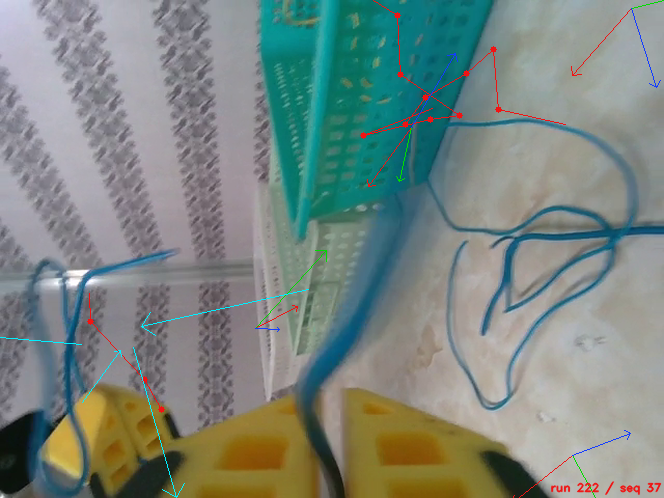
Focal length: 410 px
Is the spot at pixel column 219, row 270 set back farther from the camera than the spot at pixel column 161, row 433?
Yes
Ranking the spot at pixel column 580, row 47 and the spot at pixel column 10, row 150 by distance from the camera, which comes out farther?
spot at pixel column 10, row 150
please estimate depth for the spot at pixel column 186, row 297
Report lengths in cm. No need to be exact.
94
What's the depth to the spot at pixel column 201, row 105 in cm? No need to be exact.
64
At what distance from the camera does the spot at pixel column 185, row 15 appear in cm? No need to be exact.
53
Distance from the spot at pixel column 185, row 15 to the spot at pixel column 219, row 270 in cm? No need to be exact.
58
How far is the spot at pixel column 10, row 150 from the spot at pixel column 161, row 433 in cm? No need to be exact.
66
